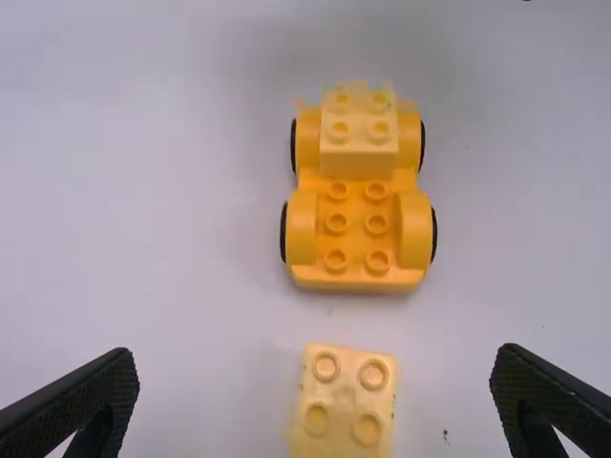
Has the mounted block at (358, 147) got more than 10 cm of space between it and the camera?
Yep.

How far is it from the loose yellow block at (344, 402) over to the mounted block at (358, 147)?
Approx. 9.3 cm.

Would you say the loose yellow block at (344, 402) is behind the point at (241, 121), depth-wise, from the camera's view?
Nope.

How far apart are the point at (314, 176) and the point at (368, 438) in real space, point to point?
Approx. 10.3 cm.

